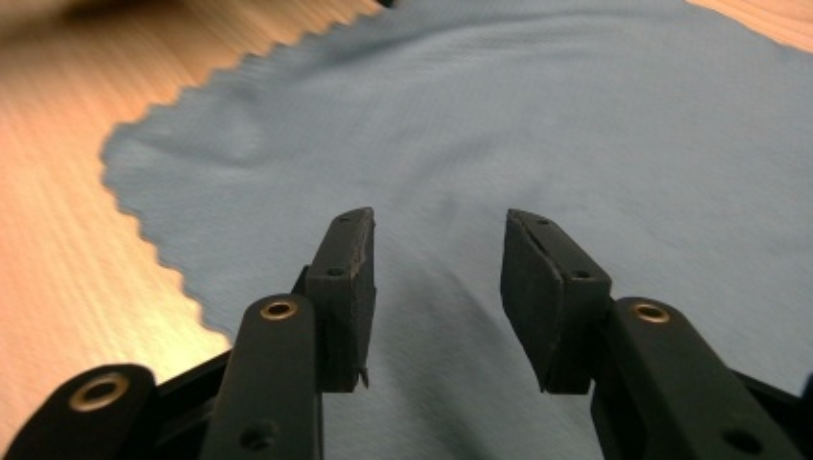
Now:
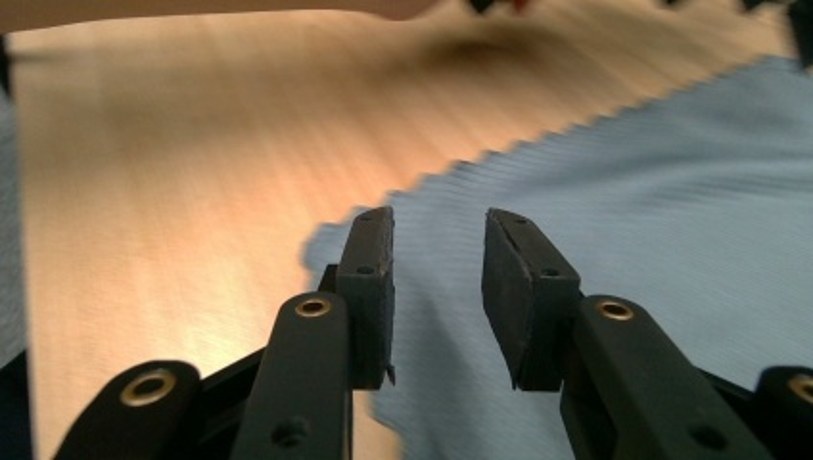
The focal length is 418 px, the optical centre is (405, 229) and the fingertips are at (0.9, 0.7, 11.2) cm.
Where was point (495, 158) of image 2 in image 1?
[281, 50]
